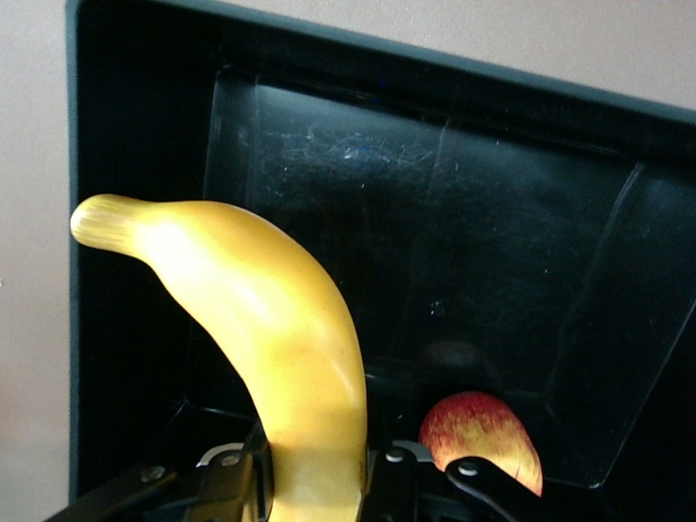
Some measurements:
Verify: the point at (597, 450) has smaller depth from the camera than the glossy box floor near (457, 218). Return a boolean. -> False
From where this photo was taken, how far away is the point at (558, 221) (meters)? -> Approx. 0.238 meters.
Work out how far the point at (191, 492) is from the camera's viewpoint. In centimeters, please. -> Approx. 10.7 centimeters.
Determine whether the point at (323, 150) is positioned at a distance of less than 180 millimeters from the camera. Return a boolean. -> False
